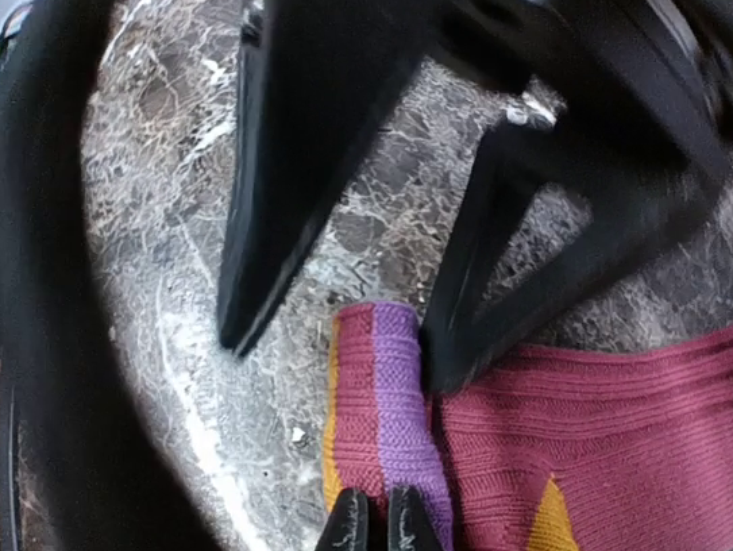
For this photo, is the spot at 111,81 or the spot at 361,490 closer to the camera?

the spot at 361,490

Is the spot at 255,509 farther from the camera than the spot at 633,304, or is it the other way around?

the spot at 633,304

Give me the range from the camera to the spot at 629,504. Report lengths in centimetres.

roughly 10.0 cm

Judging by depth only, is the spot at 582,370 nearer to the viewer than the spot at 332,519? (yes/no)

no

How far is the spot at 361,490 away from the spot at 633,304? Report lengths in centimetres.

roughly 10.4 cm

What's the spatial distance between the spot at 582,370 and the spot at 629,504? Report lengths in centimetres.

roughly 4.1 cm

